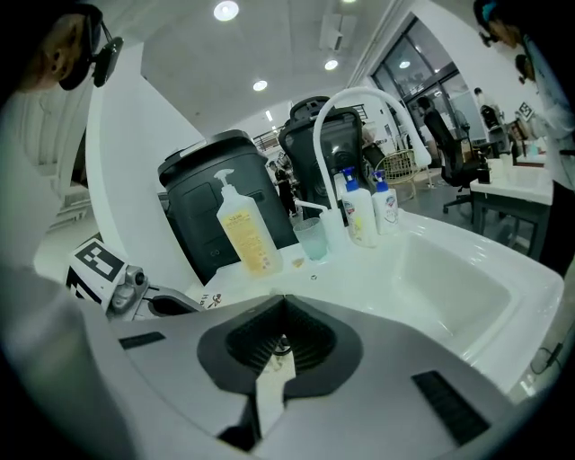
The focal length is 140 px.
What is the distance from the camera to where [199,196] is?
538 millimetres

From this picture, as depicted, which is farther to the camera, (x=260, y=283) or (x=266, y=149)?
(x=266, y=149)

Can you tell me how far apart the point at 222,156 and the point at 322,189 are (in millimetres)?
626

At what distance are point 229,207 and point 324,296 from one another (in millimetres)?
333

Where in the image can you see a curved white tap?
(359,92)

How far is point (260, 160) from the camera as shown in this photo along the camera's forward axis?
0.62 m

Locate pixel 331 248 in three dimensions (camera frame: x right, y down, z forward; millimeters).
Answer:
(115, 57, 346)

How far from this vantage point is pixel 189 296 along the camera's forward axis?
18.67 inches

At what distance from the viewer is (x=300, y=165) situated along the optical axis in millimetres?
810

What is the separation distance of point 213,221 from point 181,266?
252 millimetres

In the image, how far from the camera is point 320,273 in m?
0.34

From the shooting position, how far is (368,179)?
80.0 cm

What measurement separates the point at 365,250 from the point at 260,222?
10.82 inches

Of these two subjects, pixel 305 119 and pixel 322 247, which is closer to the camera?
pixel 322 247

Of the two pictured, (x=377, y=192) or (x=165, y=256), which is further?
(x=165, y=256)

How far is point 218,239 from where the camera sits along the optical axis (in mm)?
584

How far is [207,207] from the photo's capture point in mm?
552

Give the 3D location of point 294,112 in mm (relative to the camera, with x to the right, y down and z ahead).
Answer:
(41, -706, 691)

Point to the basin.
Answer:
(448, 278)
